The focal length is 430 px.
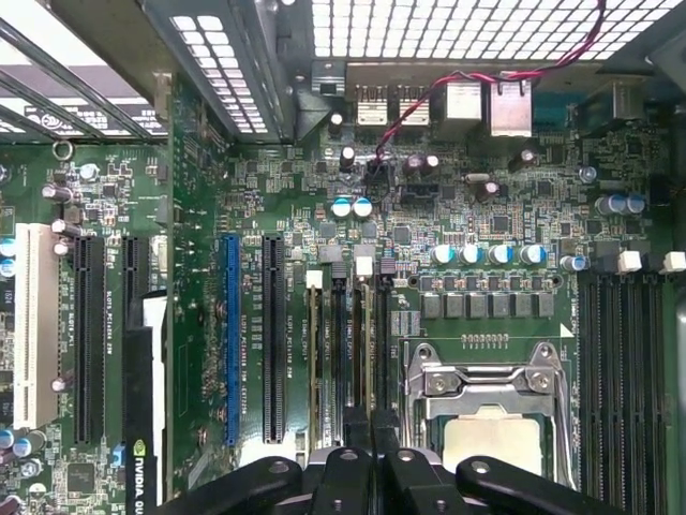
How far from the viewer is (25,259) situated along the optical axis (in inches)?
6.91

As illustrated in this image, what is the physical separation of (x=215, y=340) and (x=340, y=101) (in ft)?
0.369

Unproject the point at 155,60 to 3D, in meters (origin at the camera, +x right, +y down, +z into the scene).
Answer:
(-0.052, -0.057, 0.118)

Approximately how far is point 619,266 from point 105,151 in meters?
0.233

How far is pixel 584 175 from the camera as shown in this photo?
7.68 inches

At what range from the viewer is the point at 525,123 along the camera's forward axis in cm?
16.7

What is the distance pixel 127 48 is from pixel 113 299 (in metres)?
0.117

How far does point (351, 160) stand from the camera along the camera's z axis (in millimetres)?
184

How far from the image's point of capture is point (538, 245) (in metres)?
0.196

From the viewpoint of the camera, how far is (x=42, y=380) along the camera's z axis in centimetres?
17.7

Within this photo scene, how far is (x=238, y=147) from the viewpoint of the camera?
194 millimetres

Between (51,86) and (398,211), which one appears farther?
(398,211)

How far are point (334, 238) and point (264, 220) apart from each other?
0.033 m

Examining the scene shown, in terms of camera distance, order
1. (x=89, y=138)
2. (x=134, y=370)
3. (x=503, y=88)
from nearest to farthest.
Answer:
(x=134, y=370)
(x=503, y=88)
(x=89, y=138)

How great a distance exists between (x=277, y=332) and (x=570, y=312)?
0.135 meters

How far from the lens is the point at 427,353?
193 mm

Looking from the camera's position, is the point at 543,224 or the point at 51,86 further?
the point at 543,224

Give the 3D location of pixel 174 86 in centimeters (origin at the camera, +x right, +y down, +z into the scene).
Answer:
(-4.9, -5.2, 12.4)

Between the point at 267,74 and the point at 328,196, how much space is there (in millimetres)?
71

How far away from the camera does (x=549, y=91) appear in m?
0.182

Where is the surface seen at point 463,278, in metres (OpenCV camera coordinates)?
(0.056, 0.007, 0.194)

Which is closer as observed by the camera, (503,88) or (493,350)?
(503,88)

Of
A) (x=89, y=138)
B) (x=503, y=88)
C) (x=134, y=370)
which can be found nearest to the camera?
(x=134, y=370)
